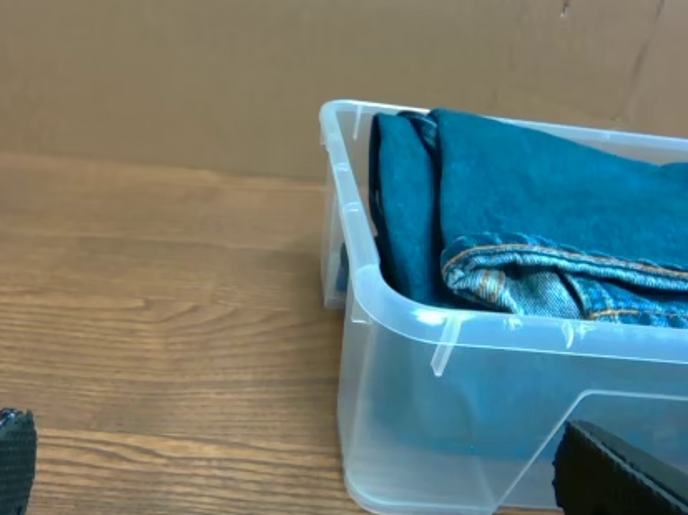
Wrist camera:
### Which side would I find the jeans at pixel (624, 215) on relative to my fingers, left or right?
right

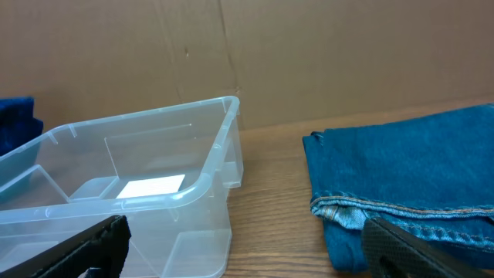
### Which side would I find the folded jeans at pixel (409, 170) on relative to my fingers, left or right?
right

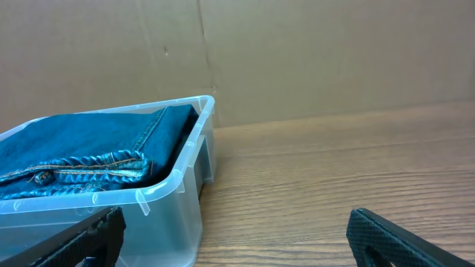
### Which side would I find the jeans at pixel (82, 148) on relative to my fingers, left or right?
left

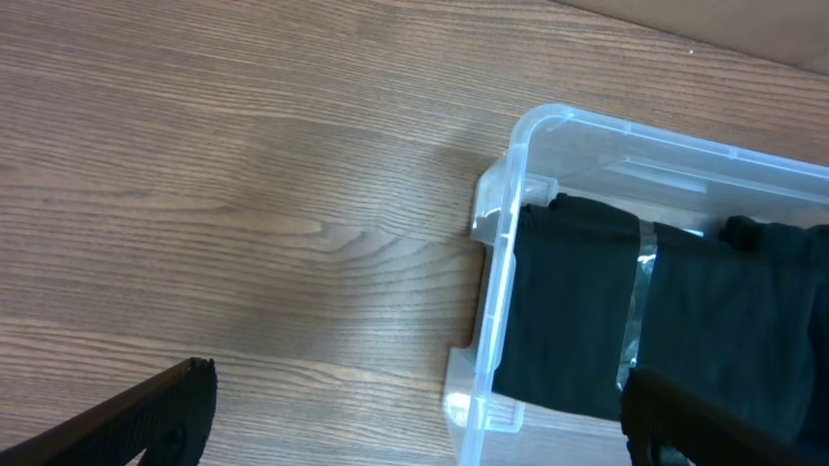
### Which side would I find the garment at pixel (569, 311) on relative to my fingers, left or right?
right

